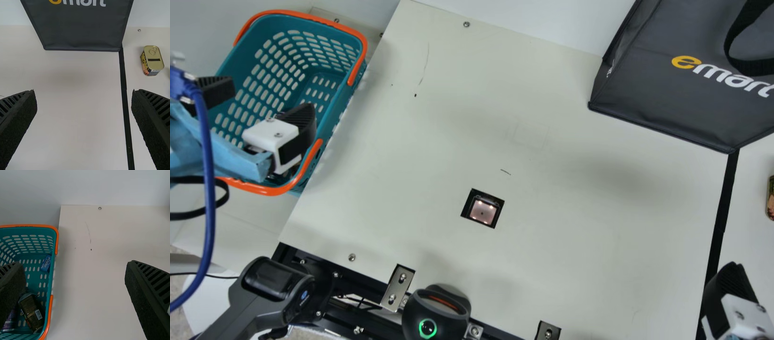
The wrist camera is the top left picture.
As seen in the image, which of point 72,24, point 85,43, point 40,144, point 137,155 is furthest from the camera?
point 85,43

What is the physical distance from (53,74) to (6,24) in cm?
33.8

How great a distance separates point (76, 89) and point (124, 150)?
239mm

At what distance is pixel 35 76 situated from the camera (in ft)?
1.653

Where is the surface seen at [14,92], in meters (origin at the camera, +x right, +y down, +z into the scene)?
(-0.235, 0.026, 0.482)

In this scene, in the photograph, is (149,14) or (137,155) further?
(149,14)

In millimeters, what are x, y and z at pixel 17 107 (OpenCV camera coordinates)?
(-42, 14, 90)

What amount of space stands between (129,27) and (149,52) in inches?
7.24

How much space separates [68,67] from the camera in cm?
51.3

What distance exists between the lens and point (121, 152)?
0.386 metres

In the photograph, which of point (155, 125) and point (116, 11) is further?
point (116, 11)

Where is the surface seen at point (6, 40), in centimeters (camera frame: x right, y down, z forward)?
(-31.7, -17.9, 58.1)

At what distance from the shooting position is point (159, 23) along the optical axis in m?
0.566

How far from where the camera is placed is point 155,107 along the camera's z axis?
0.281 feet

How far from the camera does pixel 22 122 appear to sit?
92 mm

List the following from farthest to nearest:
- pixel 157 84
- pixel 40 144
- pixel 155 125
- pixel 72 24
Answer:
1. pixel 157 84
2. pixel 72 24
3. pixel 40 144
4. pixel 155 125

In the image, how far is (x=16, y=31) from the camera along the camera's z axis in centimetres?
60.1

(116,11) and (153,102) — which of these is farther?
(116,11)

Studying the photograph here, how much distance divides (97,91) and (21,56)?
0.323m

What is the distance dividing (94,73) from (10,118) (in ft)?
1.405

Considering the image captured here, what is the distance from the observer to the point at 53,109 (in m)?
0.451

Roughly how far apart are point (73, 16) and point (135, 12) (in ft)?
0.896

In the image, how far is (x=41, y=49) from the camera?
1.822 feet
